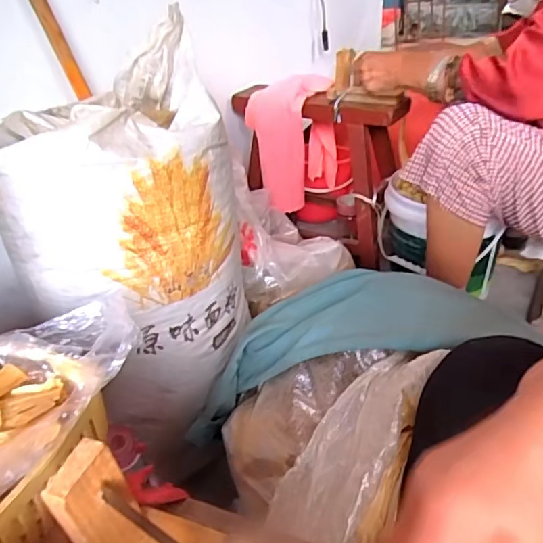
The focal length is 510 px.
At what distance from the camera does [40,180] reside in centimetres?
55.6

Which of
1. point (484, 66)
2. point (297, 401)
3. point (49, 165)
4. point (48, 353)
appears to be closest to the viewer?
point (48, 353)

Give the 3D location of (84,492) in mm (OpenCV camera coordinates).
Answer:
(-114, 134, 305)

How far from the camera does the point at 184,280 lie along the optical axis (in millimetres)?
652

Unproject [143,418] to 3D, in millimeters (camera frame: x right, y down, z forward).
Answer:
(-176, 200, 692)

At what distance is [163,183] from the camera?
595 mm

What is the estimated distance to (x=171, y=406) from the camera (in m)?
0.711

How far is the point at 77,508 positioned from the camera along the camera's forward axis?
30.2 cm

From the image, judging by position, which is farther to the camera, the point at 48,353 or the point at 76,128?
the point at 76,128

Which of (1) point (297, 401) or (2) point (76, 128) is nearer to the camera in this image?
(2) point (76, 128)

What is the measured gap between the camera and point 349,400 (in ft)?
1.806

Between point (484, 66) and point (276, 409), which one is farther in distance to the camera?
point (484, 66)

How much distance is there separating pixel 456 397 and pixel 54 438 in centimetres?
32.0

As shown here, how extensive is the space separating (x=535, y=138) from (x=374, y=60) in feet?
1.032

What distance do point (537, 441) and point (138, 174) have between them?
1.566 ft

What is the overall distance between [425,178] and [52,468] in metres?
0.741

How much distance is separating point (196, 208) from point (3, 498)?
397mm

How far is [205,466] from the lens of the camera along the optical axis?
835 millimetres

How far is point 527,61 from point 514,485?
0.740m

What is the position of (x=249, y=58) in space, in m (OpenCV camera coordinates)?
(-0.080, -0.758, 1.880)

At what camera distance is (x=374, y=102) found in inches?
42.61

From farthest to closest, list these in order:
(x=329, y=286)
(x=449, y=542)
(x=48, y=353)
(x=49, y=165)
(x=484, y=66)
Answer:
(x=484, y=66)
(x=329, y=286)
(x=49, y=165)
(x=48, y=353)
(x=449, y=542)

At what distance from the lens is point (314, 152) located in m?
1.347
